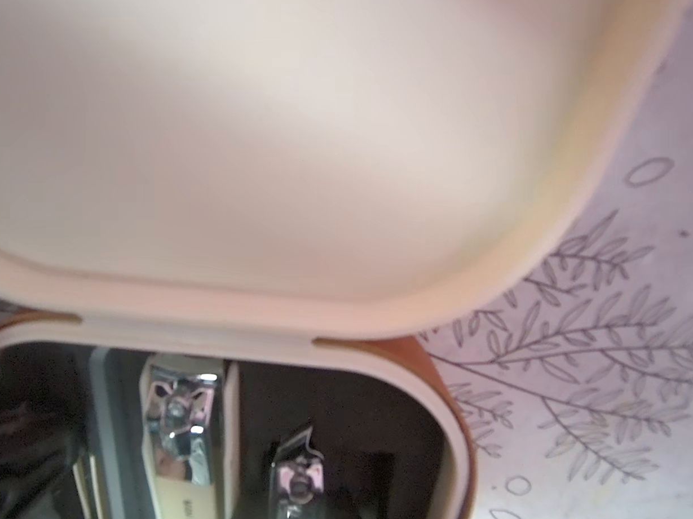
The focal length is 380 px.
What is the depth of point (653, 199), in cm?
7.1
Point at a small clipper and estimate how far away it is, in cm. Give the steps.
Pixel: (296, 480)
Edges: (270, 512), (318, 514)
Size in pixels = √((318 - 270)² + (514 - 512)²) = 48 px
Real size ≈ 1.1 cm
Depth = focal length · real size / size in pixels = 380 · 1.1 / 48 = 8.7 cm
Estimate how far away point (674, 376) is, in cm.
8.4
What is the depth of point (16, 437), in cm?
7.1
